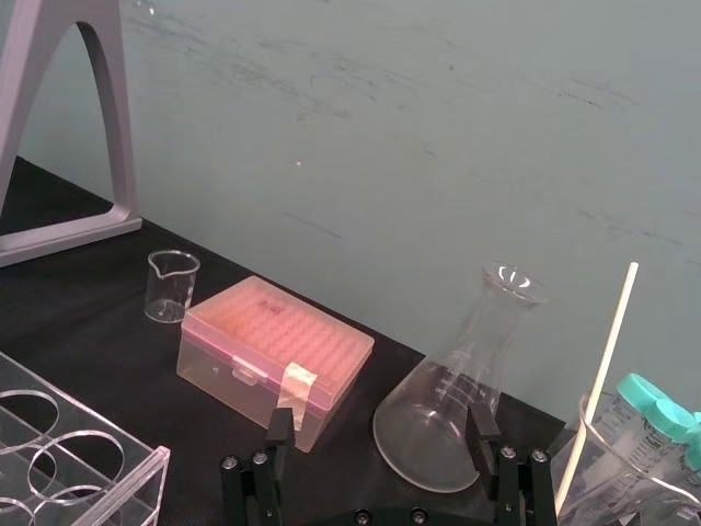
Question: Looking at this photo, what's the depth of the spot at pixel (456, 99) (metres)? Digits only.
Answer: 0.589

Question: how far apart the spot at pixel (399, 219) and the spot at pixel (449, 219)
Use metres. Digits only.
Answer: 0.077

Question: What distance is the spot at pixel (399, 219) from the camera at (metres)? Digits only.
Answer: 0.669

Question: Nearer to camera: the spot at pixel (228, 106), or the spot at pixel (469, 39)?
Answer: spot at pixel (469, 39)

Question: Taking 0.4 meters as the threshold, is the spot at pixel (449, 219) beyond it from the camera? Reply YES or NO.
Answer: YES

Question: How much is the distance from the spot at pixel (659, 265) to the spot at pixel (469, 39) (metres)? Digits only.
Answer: 0.392

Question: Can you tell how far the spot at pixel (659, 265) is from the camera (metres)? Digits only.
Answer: 0.570

